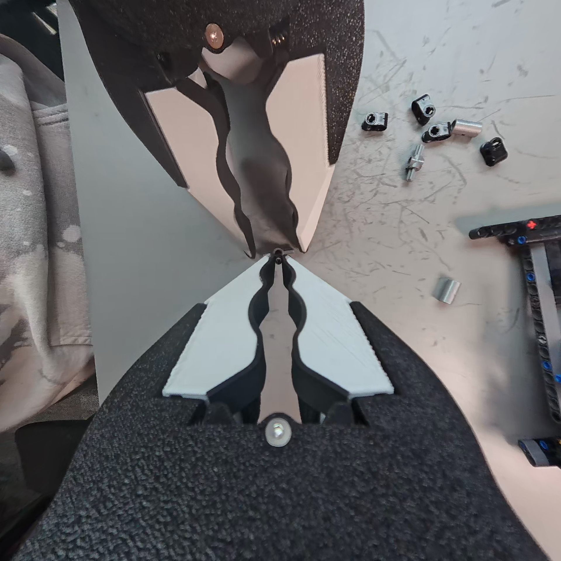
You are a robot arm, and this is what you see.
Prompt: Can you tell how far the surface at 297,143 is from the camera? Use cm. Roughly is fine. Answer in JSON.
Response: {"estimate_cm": 11}

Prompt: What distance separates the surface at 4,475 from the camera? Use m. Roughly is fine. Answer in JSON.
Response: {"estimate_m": 1.13}

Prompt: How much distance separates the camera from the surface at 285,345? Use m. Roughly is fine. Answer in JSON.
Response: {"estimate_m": 0.18}

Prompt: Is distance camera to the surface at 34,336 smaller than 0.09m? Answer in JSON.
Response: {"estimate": false}

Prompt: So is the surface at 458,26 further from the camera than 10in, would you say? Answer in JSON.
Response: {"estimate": false}

